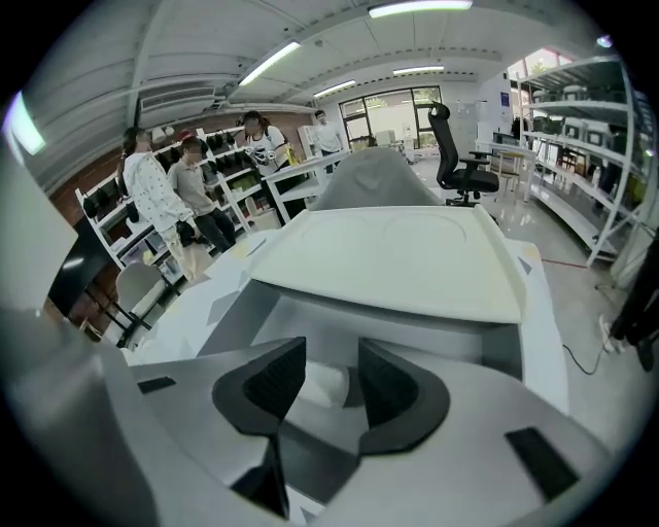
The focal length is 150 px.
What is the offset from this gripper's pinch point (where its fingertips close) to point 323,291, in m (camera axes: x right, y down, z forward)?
(0.002, -0.031, 0.008)

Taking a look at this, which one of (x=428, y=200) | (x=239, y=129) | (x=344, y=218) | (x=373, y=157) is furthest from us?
(x=239, y=129)

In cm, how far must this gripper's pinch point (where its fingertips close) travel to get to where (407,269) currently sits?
8.1

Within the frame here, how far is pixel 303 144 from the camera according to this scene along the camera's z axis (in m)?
4.51

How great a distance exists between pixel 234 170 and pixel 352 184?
2973mm

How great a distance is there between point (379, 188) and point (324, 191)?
0.22 metres

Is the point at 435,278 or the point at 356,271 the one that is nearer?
the point at 435,278

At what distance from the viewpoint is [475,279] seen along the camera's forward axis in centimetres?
8.5

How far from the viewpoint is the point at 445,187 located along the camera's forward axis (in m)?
1.25

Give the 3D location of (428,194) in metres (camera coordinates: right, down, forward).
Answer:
(0.312, -0.219, 0.423)

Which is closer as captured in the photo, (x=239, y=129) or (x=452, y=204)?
(x=452, y=204)

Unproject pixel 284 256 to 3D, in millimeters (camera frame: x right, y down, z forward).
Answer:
(-50, -6, 164)

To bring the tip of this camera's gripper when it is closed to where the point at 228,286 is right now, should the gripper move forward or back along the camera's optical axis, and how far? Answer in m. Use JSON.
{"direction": "forward", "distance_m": 0.173}

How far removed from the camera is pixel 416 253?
119mm

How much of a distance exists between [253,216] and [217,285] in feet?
5.80

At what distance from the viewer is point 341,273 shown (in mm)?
124

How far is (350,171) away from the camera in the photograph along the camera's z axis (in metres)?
0.57

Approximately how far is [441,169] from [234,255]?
1.78 meters

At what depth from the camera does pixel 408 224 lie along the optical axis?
0.15m

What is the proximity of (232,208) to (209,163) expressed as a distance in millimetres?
892

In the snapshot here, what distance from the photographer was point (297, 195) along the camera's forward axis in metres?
1.27

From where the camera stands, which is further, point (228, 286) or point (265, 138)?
point (265, 138)

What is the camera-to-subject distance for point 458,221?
0.434ft

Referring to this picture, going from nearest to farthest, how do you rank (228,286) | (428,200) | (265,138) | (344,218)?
(344,218) → (228,286) → (428,200) → (265,138)

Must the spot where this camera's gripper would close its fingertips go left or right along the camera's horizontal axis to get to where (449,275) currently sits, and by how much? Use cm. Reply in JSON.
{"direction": "right", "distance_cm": 9.2}

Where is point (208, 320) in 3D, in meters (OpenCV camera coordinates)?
(-0.214, 0.102, 0.221)

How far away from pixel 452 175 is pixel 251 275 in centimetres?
183.4
